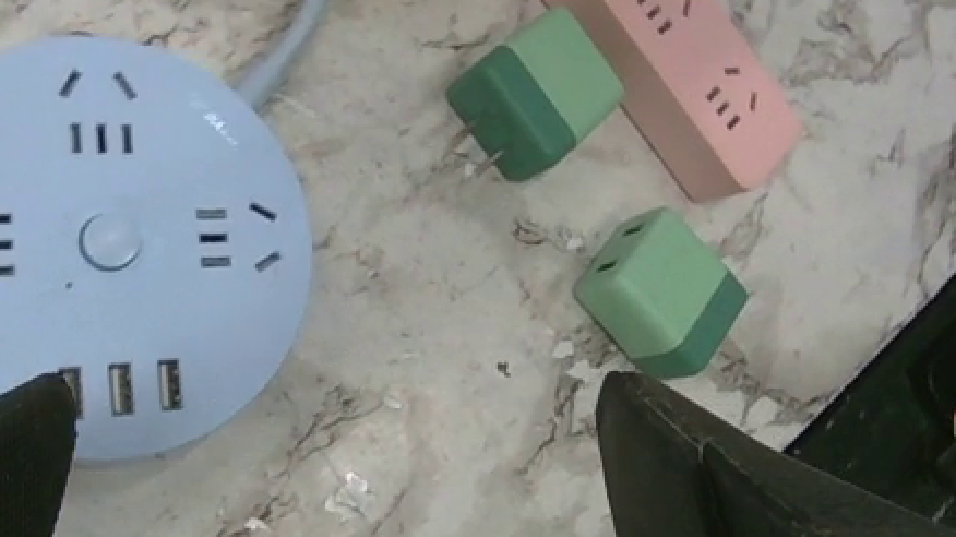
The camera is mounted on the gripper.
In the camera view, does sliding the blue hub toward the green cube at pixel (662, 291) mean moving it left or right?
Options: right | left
right
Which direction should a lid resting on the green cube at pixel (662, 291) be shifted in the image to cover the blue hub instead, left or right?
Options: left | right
left
